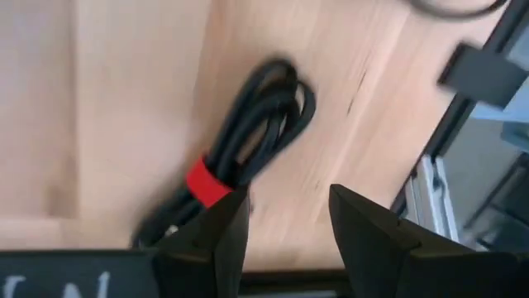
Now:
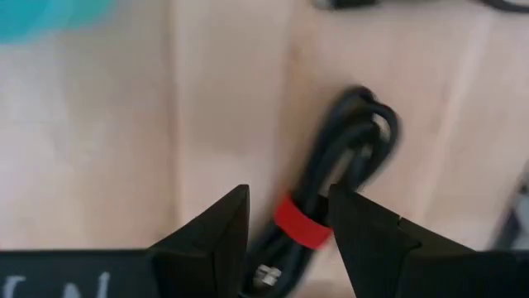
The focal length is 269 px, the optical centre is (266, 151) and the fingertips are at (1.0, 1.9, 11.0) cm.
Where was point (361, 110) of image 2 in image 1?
[284, 81]
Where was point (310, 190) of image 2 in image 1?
[223, 156]
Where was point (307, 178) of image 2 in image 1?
[220, 145]
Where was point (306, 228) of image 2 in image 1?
[215, 190]
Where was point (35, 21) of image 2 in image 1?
out of view
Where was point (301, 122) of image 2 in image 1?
[222, 85]
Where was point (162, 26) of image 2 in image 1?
out of view
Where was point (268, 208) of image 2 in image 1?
[181, 170]
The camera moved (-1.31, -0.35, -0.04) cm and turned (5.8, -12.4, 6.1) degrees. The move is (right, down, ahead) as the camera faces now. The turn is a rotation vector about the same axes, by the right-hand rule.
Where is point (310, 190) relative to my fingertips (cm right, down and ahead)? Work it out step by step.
Same point in image 1: (223, 156)
Lens distortion: small
Corrected for the turn = (223, 156) rotated by (-5.8, 12.4, -6.1) degrees = (284, 185)
Disparity in x = 284 − 310 = -26 px
Pixels from centre = 284 − 266 = 18 px
Depth = (focal length × move right − pixels from centre × move ahead) / disparity = (269 × (-1.31) − 18 × (-0.04)) / (-26) = (-352.39 − (-0.72)) / (-26) = -351.67 / (-26) = 13.5 cm
Right of the camera = (x − centre x) × depth / focal length = (310 − 266) × 13.5 / 269 = 2.2 cm
Down from the camera = (y − centre y) × depth / focal length = (190 − 151) × 13.5 / 269 = 2.0 cm
From the fingertips = (right, down, depth) − fingertips = (2.2, 2.0, 13.5) − (1.0, 1.9, 11.0) = (1.2, 0.1, 2.5) cm
Would closing now pinch that exact spot? no
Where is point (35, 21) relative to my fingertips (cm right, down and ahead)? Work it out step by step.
Same point in image 1: out of view, so can't triangulate
Estimated depth ≈ 10.1 cm
Right of the camera = (x − centre x) × depth / focal length = (35 − 266) × 10.1 / 269 = -8.7 cm
Down from the camera = (y − centre y) × depth / focal length = (21 − 151) × 10.1 / 269 = -4.9 cm
From the fingertips = (right, down, depth) − fingertips = (-8.7, -4.9, 10.1) − (1.0, 1.9, 11.0) = (-9.7, -6.8, -0.9) cm
Would closing now pinch that exact spot? no
